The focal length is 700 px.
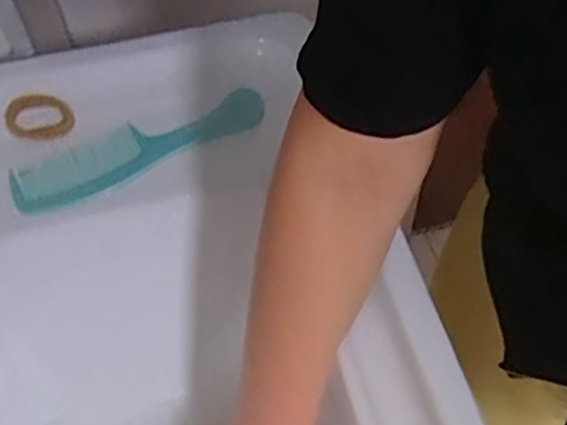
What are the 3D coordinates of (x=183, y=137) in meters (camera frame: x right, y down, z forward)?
(-0.086, -0.065, 0.604)

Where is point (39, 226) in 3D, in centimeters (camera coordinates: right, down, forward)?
(-19.4, 1.1, 56.6)

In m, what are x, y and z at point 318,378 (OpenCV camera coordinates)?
(0.022, 0.105, 0.440)

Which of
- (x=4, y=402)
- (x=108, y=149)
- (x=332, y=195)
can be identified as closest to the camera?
(x=332, y=195)

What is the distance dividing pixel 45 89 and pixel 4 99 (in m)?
0.035

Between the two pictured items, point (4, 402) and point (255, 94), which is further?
point (255, 94)

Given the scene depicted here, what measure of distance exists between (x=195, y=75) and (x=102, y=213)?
0.479 feet

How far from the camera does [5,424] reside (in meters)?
0.540

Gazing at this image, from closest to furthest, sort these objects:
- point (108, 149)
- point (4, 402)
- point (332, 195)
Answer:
point (332, 195) → point (4, 402) → point (108, 149)

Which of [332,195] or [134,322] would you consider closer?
[332,195]

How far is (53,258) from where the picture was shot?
22.29 inches

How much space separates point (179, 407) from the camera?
23.80 inches

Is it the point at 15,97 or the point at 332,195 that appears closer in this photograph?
the point at 332,195

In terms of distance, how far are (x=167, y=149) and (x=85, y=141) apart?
68mm

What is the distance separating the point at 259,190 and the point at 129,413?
0.215 metres

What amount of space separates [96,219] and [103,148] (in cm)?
6.3

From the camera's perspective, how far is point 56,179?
23.04 inches

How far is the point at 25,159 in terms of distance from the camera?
59.2cm

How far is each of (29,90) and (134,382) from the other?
10.56 inches

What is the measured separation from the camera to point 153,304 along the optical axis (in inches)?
23.84

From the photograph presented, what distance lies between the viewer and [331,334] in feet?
1.427

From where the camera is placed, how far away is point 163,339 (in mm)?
608

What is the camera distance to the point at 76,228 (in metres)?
0.573
